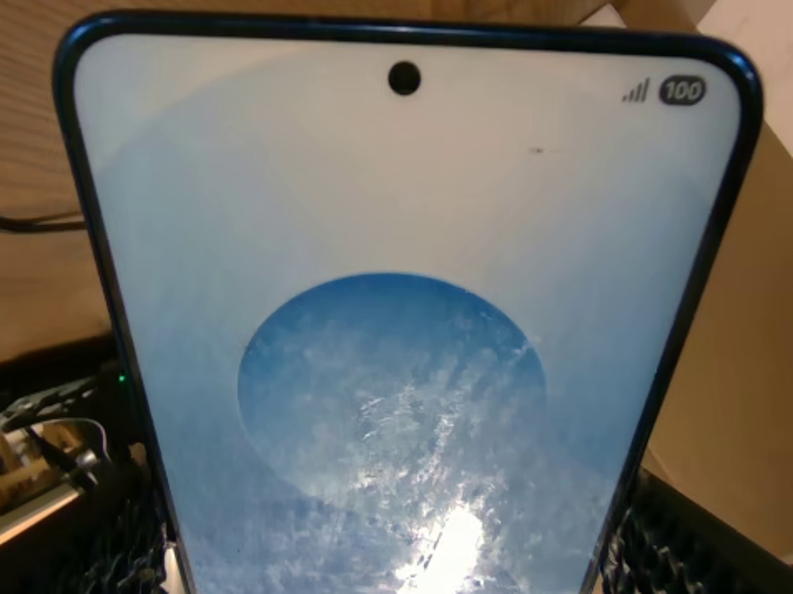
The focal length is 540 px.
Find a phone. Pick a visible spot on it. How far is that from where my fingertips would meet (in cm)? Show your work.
Where the fingertips would meet: at (389, 491), depth ≈ 9.5 cm
Phone: at (408, 205), depth ≈ 6.3 cm
Forward = object depth - fingertip depth = 6.3 - 9.5 = -3.2 cm
Right of the fingertips ≈ 0.2 cm
Down from the fingertips ≈ -4.5 cm
Distance = sqrt(forward^2 + right^2 + down^2) = sqrt((-3.2)^2 + 0.2^2 + (-4.5)^2) = 5.5 cm
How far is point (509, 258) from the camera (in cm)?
6.5
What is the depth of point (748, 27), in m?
0.69
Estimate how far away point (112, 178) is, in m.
0.06
